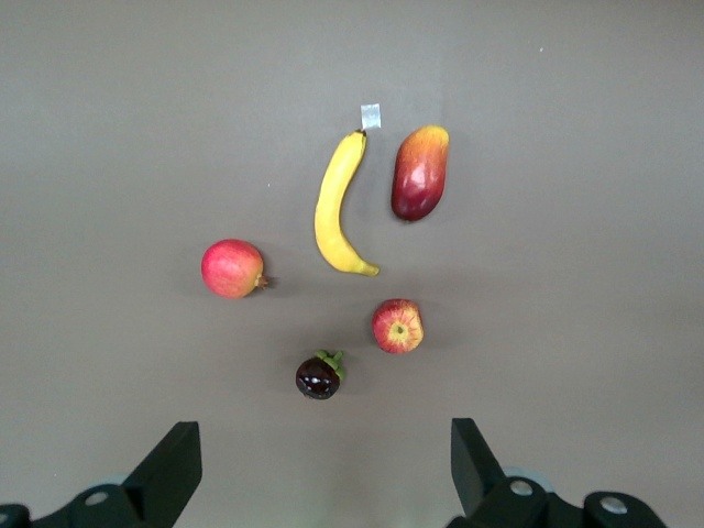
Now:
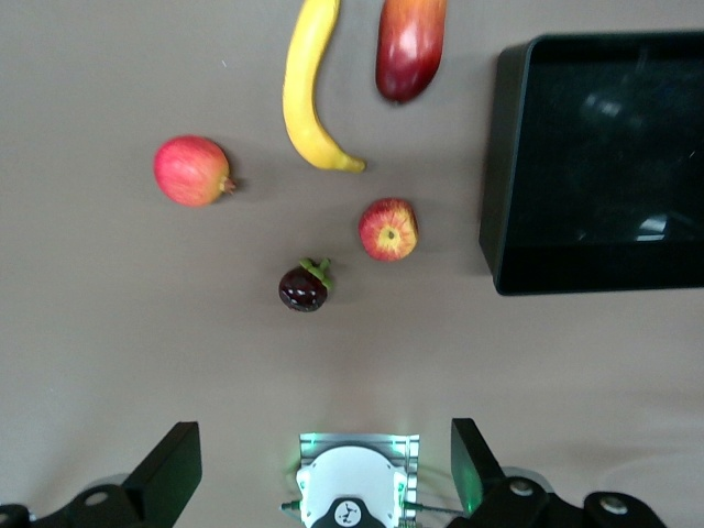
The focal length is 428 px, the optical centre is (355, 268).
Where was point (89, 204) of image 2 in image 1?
[138, 291]
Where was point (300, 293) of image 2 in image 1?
[316, 380]
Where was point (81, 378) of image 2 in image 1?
[93, 460]
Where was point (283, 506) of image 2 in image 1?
out of view
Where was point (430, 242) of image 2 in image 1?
[434, 338]
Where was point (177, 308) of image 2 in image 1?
[199, 391]
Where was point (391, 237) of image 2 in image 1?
[400, 331]
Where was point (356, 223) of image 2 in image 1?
[370, 319]
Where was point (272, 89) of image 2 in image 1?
[306, 206]
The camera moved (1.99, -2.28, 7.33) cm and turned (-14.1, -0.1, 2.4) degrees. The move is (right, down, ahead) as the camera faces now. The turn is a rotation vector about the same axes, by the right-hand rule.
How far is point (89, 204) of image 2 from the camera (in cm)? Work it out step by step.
Same point in image 1: (138, 291)
Lens distortion: small
Corrected for the turn = (138, 291) rotated by (14.1, 0.1, -2.4) degrees = (135, 194)
Disparity in x = 135 - 89 = 46 px
Pixels from centre = 135 - 355 = -220 px
Depth = (focal length · move right - pixels from centre · move ahead) / disparity = (428 · 1.99 - (-220) · 7.33) / 46 = (851.72 - (-1612.6)) / 46 = 2464.32 / 46 = 53.6 cm
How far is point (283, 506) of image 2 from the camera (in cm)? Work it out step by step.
Same point in image 1: out of view, so can't triangulate
Depth by eye ≈ 77.5 cm
